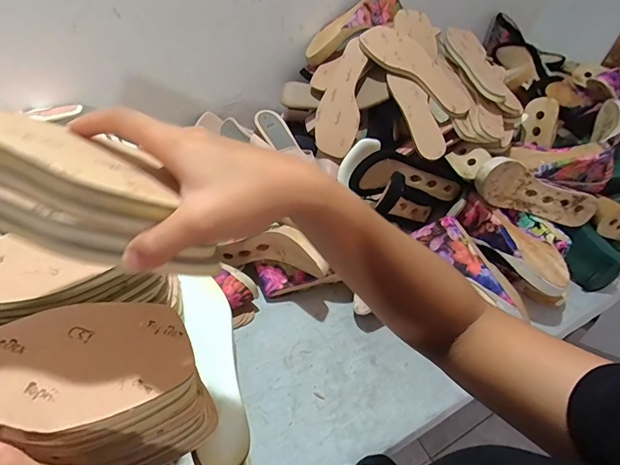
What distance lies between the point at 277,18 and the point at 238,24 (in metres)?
0.080

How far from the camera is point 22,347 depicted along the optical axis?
0.827 ft

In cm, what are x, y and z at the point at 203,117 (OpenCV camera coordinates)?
(-22.3, -24.2, 82.6)

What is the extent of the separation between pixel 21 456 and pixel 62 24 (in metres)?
0.641

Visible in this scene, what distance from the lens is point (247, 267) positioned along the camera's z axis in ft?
2.323

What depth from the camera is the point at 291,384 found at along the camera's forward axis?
1.922ft

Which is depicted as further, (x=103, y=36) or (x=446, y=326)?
(x=103, y=36)

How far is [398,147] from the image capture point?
78.4 cm

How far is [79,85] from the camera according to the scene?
0.674 meters

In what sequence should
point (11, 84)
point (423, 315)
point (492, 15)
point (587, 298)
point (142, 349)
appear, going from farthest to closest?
point (492, 15) → point (587, 298) → point (11, 84) → point (423, 315) → point (142, 349)

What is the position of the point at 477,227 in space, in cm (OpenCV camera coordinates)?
(31.0, -0.9, 72.5)

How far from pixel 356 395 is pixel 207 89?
64.0 centimetres

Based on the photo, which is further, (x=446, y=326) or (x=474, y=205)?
(x=474, y=205)

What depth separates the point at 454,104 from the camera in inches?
28.45

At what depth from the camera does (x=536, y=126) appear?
79.6 cm

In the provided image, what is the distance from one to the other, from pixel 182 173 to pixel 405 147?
0.611 m

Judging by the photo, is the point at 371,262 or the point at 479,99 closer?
the point at 371,262

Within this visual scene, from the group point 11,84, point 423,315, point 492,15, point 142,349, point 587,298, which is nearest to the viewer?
point 142,349

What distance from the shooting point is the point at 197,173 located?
0.697 ft

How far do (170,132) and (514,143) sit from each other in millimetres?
747

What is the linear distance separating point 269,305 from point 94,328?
1.395 feet

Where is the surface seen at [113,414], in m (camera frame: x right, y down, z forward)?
(-0.115, 0.107, 0.231)

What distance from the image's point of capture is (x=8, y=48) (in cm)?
60.9
